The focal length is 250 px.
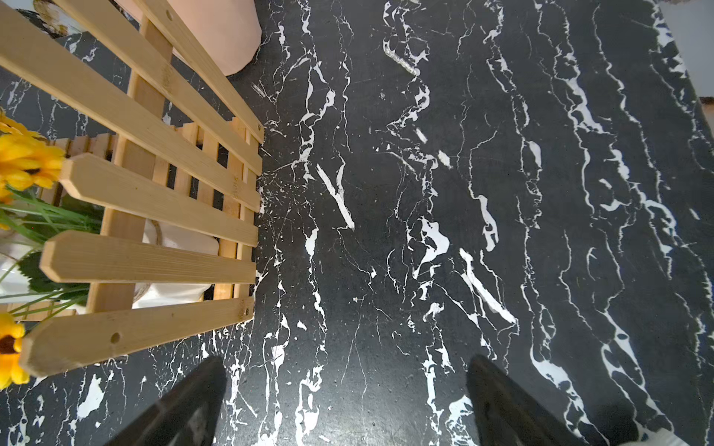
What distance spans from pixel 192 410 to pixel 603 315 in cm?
30.1

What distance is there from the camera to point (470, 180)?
25.3 centimetres

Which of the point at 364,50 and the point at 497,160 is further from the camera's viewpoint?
the point at 364,50

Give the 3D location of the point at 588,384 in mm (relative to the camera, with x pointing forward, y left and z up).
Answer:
(206, -201, -122)

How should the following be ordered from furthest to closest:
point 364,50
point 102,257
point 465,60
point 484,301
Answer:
point 364,50, point 465,60, point 484,301, point 102,257

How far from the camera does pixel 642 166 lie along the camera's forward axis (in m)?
0.230

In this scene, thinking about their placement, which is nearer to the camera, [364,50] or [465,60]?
[465,60]

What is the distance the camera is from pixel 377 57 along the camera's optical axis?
0.974 ft

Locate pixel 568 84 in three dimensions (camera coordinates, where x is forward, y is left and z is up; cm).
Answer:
(25.4, -22.7, 13.4)

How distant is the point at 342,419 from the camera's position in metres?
0.229

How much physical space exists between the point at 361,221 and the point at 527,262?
0.520ft

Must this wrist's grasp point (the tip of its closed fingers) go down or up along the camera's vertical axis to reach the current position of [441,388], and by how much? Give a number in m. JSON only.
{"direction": "down", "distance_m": 0.084}

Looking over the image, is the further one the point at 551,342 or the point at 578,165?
the point at 578,165

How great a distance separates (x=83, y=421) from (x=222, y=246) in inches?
9.52

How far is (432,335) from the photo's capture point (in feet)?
0.758

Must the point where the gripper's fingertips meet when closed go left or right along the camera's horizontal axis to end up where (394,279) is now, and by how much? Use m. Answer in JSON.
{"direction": "right", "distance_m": 0.047}

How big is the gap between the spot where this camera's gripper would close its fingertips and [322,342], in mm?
162

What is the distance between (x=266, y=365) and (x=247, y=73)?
327 mm

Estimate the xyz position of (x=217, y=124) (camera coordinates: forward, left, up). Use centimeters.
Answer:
(21.6, 11.2, 8.2)

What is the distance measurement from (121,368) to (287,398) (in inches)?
7.54

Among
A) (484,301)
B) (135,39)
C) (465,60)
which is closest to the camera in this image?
(135,39)

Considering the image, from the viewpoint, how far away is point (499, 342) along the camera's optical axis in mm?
221

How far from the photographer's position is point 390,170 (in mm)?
268

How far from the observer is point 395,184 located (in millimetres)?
264

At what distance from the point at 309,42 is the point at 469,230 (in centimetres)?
28.7

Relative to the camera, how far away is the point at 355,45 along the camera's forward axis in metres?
0.305

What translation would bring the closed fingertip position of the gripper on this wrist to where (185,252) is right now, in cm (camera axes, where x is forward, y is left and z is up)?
(8.0, 11.4, 3.3)
